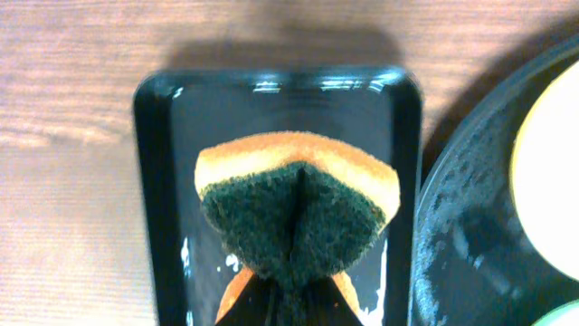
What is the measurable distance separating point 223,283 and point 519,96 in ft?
0.89

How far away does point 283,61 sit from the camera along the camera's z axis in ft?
0.73

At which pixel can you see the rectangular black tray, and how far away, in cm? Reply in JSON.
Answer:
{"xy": [163, 181], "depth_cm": 22.1}

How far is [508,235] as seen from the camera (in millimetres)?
231

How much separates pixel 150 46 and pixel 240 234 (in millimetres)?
204

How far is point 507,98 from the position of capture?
0.20m

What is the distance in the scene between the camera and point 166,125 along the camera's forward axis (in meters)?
0.23

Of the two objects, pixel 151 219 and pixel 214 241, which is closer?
pixel 151 219

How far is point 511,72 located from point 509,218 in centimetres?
11.1

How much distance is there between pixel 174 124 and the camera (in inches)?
9.03

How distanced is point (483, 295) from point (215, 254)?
226mm

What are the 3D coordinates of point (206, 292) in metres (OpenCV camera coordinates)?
(-0.074, 0.112, 0.255)

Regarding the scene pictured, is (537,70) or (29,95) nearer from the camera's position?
(537,70)

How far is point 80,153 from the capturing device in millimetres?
242

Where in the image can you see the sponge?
(294, 213)

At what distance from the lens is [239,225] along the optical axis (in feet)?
0.26

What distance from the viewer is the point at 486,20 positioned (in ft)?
0.68

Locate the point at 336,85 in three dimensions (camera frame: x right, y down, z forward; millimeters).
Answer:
(33, -58, 218)
